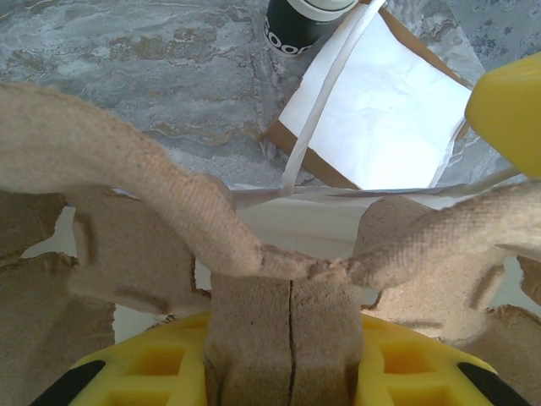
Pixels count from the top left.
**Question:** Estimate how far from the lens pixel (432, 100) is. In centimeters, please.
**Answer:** I'd estimate 42.8 cm.

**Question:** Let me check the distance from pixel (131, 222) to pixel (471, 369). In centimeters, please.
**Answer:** 7.6 cm or so.

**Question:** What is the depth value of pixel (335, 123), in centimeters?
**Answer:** That's 38.6 cm.

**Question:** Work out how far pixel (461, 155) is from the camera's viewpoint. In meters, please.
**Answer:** About 0.492 m.

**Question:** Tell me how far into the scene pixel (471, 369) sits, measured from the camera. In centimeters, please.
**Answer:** Depth: 6.0 cm.

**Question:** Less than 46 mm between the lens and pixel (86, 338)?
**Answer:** no

